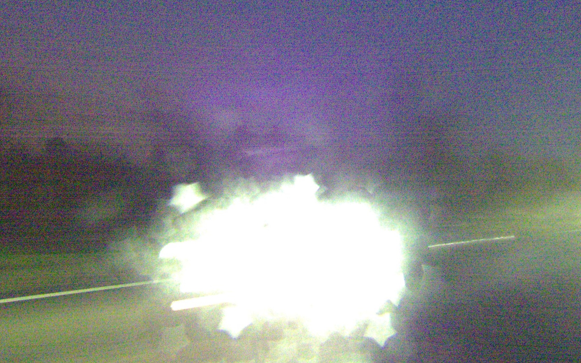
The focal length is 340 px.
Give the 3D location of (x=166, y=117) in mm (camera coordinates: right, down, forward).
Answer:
(-3396, -1677, 9366)

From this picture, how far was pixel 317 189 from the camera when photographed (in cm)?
1169

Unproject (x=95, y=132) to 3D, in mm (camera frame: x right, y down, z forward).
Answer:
(-4532, -1089, 7912)

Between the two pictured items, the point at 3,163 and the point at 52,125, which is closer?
the point at 3,163

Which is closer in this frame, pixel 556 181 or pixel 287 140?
pixel 287 140

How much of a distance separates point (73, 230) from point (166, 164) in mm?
2633

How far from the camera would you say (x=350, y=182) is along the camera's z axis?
1248 cm

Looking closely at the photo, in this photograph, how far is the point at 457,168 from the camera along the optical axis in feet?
51.1

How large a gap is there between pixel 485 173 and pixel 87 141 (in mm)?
16065

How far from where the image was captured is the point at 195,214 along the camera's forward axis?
30.5 ft

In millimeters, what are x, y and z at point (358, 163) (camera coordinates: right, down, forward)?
(2444, -628, 12330)

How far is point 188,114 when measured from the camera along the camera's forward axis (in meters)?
9.80

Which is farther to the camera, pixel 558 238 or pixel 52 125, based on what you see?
pixel 558 238

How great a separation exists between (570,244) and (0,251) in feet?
43.2

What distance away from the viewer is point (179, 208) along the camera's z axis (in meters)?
9.48

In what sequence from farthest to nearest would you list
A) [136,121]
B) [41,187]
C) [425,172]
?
1. [425,172]
2. [136,121]
3. [41,187]

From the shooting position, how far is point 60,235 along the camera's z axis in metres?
7.64

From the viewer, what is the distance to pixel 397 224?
186 inches

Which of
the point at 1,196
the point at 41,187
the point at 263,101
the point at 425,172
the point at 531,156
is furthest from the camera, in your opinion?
the point at 531,156

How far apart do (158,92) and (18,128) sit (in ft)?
12.1

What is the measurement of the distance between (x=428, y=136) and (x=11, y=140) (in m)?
14.4

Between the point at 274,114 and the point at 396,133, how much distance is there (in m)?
6.83

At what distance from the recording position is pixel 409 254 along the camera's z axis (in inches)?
166
